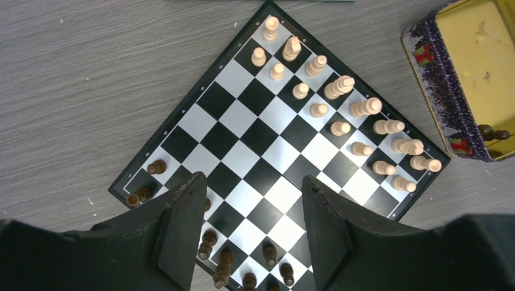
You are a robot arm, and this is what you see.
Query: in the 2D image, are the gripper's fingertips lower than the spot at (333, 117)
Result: Yes
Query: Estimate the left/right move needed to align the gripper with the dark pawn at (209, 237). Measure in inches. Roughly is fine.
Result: 2 in to the left
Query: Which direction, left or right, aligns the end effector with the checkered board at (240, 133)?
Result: Left
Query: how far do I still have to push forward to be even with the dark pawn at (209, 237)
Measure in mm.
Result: 25 mm
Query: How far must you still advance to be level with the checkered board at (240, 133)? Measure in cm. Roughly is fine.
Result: 12 cm
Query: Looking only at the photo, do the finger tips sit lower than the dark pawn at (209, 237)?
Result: No
